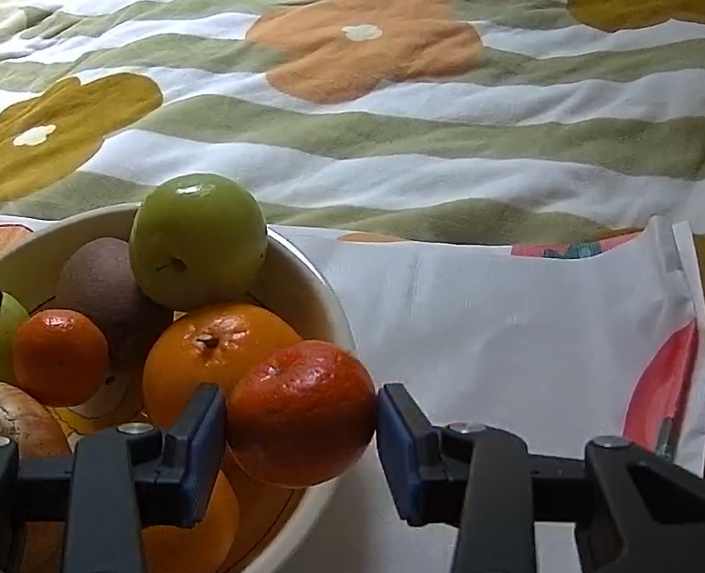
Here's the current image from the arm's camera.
Q1. Of the spot at pixel x=510, y=374 and the spot at pixel x=606, y=472, which is a longer way from the camera? Answer in JSON.
A1. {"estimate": "spot at pixel x=510, y=374"}

Q2. Seen from the camera, which is farther off, the spot at pixel x=653, y=376 or the spot at pixel x=693, y=24? Answer in JSON.
A2. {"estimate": "spot at pixel x=693, y=24"}

Q3. camera to the spot at pixel x=662, y=414 distance pls
(in cm) Answer in JSON.
A3. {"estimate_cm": 22.0}

Q4. How far is the spot at pixel x=697, y=516 from where the picture was taken? (in cm) Answer in JSON.
A4. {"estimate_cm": 7.7}

Q5. At what distance from the camera does the spot at pixel x=516, y=171 appear? (in cm) Answer in JSON.
A5. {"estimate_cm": 58.4}

